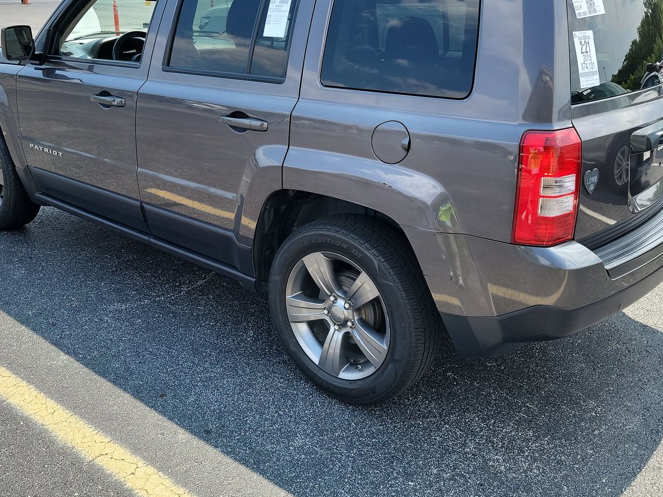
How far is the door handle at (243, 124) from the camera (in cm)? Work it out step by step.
Edge pixels: (219, 121), (268, 125)
Physical size ≈ 18.5 cm
Apparent size = sqrt((268 - 219)^2 + (125 - 121)^2) = 49 px
Focal length ≈ 660 px
Distance from the camera = focal length * physical size / apparent size = 660 * 18.5 / 49 = 249.2 cm
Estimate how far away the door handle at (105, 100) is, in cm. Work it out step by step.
Edge pixels: (91, 100), (125, 101)
Physical size ≈ 15.3 cm
Apparent size = sqrt((125 - 91)^2 + (101 - 100)^2) = 34 px
Distance from the camera = focal length * physical size / apparent size = 660 * 15.3 / 34 = 297.0 cm
